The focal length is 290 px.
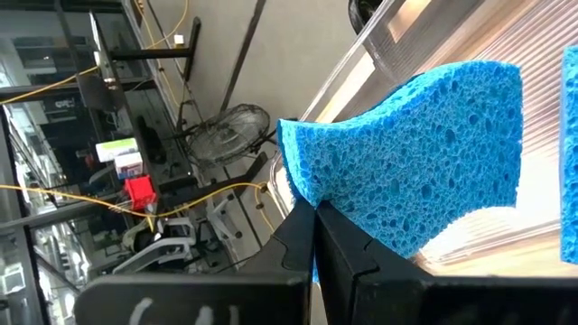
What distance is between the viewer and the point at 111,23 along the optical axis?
13.572 ft

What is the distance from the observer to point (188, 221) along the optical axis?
8.098ft

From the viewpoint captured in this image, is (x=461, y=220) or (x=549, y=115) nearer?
(x=549, y=115)

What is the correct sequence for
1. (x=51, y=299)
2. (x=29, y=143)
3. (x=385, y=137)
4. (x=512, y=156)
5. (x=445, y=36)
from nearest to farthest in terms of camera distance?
1. (x=385, y=137)
2. (x=512, y=156)
3. (x=445, y=36)
4. (x=51, y=299)
5. (x=29, y=143)

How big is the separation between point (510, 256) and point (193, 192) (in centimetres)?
225.6

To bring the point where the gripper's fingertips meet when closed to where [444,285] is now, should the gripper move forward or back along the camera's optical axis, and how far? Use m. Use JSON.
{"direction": "back", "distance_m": 0.074}

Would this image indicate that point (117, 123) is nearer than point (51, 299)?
Yes

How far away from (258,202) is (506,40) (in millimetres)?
2210

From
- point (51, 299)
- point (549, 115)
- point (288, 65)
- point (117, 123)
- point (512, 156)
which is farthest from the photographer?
point (51, 299)

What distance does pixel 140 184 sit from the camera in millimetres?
1742

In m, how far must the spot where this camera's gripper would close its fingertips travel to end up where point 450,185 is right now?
0.058

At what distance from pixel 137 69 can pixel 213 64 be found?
7.068 ft

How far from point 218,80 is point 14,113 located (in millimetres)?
2626

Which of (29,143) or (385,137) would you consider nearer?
(385,137)

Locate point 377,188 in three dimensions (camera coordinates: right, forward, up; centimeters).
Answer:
(3.2, 10.9, -0.9)

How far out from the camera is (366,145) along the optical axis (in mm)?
105

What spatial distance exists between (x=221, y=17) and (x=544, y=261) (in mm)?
2410

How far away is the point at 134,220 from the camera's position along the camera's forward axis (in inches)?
96.87

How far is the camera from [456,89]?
0.114 m

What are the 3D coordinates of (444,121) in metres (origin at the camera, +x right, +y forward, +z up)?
(0.060, 0.114, 0.017)

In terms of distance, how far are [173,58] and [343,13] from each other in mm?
2276

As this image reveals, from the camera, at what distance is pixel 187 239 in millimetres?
2478

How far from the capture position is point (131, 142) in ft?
5.970

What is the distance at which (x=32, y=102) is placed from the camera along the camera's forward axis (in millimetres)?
3352

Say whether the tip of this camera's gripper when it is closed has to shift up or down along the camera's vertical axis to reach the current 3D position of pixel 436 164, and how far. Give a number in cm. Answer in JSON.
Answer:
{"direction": "up", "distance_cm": 1.9}

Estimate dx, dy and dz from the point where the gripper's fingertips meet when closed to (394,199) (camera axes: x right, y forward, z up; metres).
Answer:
(0.029, 0.002, 0.006)

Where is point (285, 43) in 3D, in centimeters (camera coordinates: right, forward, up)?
(-2.9, 166.8, 69.4)
